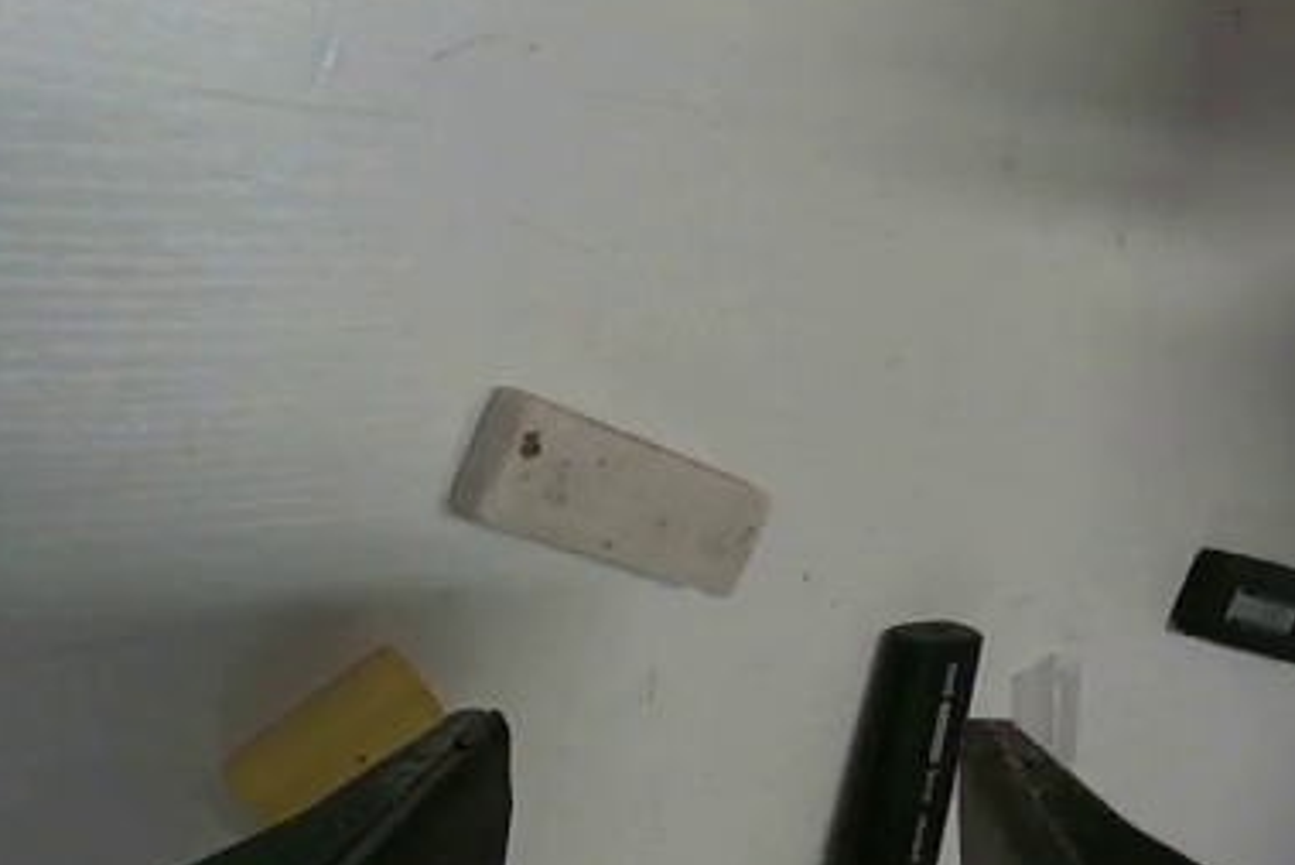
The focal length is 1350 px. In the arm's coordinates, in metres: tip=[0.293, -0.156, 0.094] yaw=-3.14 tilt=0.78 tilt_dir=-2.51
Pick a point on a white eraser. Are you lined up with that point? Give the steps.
White eraser: pixel (548, 476)
Going straight down, the gripper lands at: (409, 517)
Gap right in the image ≈ 0.019 m
Gap up in the image ≈ 0.005 m
Image right, in the arm's axes = (cos(yaw), sin(yaw)) = (cos(-3.14), sin(-3.14)) = (-1.000, -0.002)
Image up, in the arm's axes = (-sin(yaw), cos(yaw)) = (0.002, -1.000)
Move = gap right × image right + gap up × image up = 0.019 × (-1.000, -0.002) + 0.005 × (0.002, -1.000) = (-0.019, -0.005) m
Goal = tip + move = (0.293, -0.156) + (-0.019, -0.005) = (0.274, -0.161) m
Distance to move = √((-0.019)² + (-0.005)²) = 0.01965 m
Lined up (within 0.02 m)? 0.01965 < 0.02, so yes
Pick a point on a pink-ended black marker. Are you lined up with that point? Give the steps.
Pink-ended black marker: pixel (896, 794)
Going straight down, the gripper lands at: (409, 517)
Gap right in the image ≈ 0.097 m
Gap up in the image ≈ -0.088 m
Image right, in the arm's axes = (cos(yaw), sin(yaw)) = (cos(-3.14), sin(-3.14)) = (-1.000, -0.002)
Image up, in the arm's axes = (-sin(yaw), cos(yaw)) = (0.002, -1.000)
Move = gap right × image right + gap up × image up = 0.097 × (-1.000, -0.002) + (-0.088) × (0.002, -1.000) = (-0.097, 0.088) m
Goal = tip + move = (0.293, -0.156) + (-0.097, 0.088) = (0.196, -0.068) m
Distance to move = √((-0.097)² + 0.088²) = 0.131 m
Lined up (within 0.02 m)? 0.131 ≥ 0.02, so no
